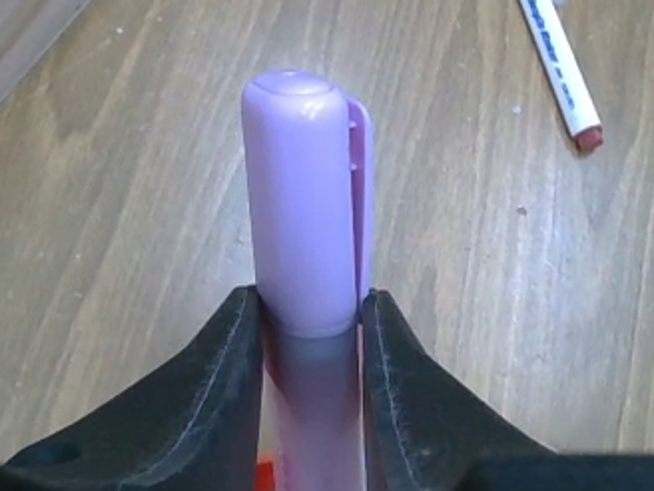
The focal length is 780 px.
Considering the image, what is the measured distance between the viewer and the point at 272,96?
12.0cm

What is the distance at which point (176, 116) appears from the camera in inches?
12.25

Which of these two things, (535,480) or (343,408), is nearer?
(535,480)

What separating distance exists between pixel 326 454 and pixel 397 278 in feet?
0.519

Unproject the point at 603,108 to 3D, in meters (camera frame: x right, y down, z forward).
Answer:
(0.121, -0.060, 0.335)

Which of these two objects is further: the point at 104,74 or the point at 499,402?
the point at 104,74

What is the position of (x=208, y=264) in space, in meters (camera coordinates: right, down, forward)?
(-0.044, 0.007, 0.295)

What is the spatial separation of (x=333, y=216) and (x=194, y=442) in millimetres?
54

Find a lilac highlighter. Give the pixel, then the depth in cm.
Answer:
(304, 224), 12.6 cm

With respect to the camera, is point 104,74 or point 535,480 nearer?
point 535,480

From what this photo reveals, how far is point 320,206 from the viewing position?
125mm

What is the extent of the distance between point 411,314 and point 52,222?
139 millimetres

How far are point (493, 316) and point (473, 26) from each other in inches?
5.10

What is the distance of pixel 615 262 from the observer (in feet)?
1.030

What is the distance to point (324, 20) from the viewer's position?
332 mm

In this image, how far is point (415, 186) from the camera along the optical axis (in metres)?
0.314

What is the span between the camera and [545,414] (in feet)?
0.960

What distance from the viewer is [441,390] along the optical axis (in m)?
0.096
